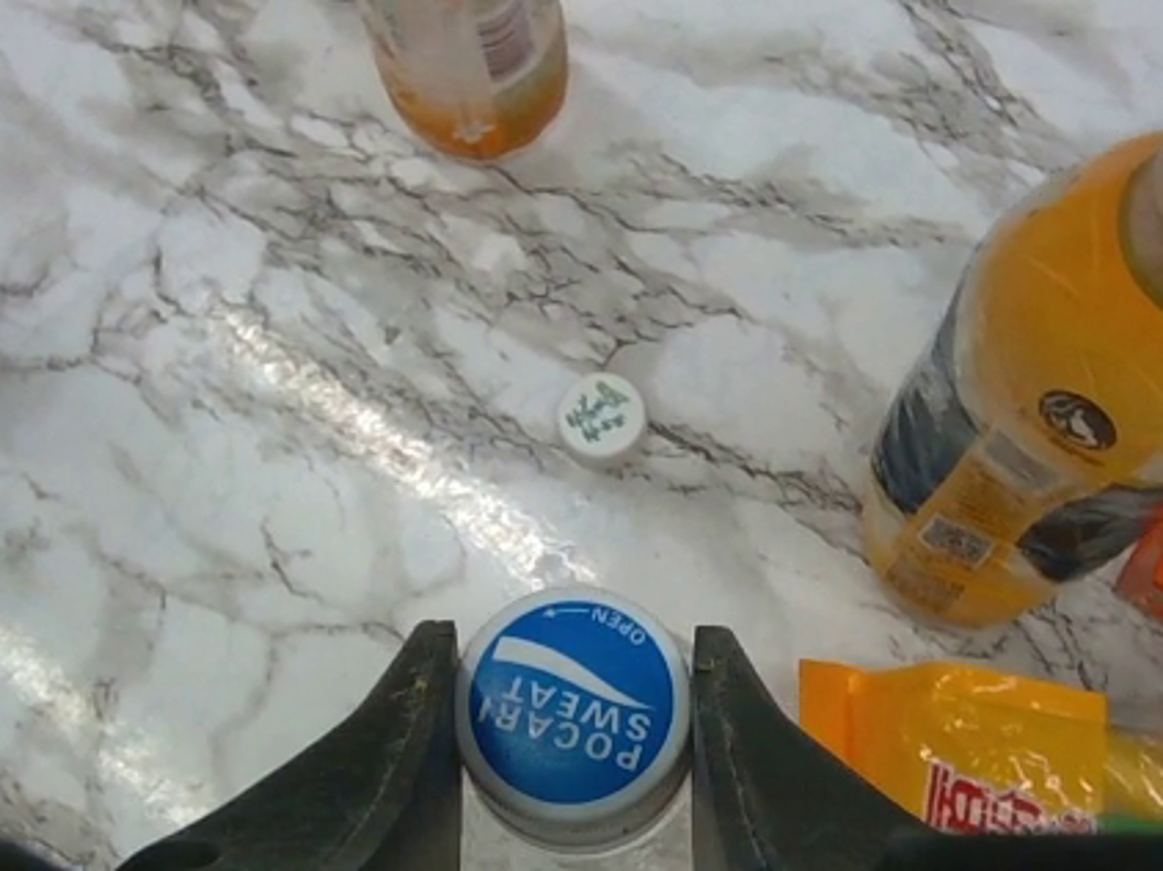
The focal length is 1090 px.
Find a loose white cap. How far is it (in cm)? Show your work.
Pixel: (602, 414)
Endpoints: (569, 450), (633, 386)
Size in the image = sqrt((633 - 569)^2 + (450 - 386)^2) = 91 px
Physical size: about 3.0 cm
Distance from the camera = focal length * physical size / size in the image = 1090 * 3.0 / 91 = 35.9 cm
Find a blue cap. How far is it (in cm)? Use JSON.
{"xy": [574, 698], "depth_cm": 12.5}
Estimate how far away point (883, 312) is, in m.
0.367
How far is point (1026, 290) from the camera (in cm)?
18.0
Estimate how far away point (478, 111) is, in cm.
35.2
